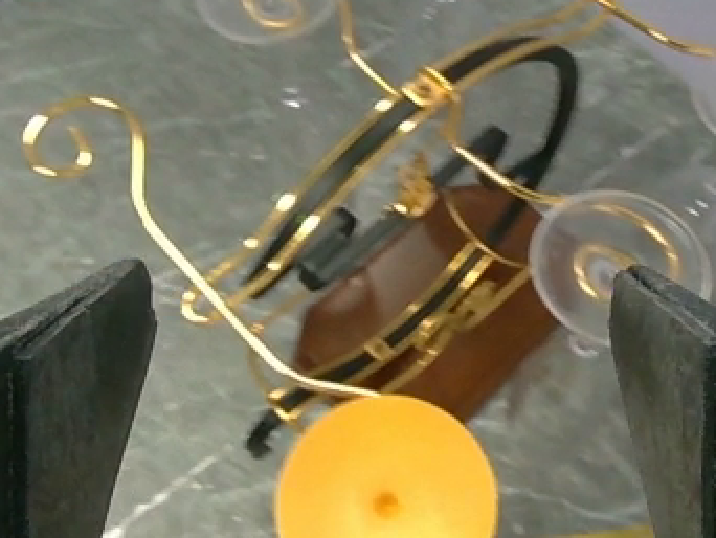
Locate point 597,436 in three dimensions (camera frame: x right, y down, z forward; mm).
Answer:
(165, 114, 568)

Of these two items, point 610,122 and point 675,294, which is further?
point 610,122

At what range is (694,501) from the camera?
0.111 meters

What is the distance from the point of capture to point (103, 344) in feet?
0.415

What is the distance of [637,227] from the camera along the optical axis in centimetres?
33.4

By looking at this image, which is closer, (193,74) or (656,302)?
(656,302)

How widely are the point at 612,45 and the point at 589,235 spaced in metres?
0.440

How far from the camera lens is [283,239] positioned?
349 millimetres

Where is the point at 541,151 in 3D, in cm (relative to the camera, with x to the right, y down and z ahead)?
(12.1, -7.7, 53.1)

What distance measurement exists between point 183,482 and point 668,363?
19.92 inches

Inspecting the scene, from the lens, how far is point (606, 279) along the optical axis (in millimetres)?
330

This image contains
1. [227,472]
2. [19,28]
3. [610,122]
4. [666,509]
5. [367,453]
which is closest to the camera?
[666,509]

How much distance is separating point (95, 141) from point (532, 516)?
0.463m

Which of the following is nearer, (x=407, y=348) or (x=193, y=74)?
(x=407, y=348)

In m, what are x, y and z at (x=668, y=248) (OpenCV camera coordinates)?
(0.127, -0.008, 0.329)

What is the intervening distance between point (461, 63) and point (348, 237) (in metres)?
0.094

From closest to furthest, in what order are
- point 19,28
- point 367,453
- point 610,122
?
point 367,453
point 610,122
point 19,28

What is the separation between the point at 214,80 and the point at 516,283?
1.080 ft

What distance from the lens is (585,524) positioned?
1.787ft

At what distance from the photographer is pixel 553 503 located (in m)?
0.553

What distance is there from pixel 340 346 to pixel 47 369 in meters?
0.491

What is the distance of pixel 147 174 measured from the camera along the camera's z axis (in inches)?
27.27

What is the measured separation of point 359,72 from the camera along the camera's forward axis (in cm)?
72.2
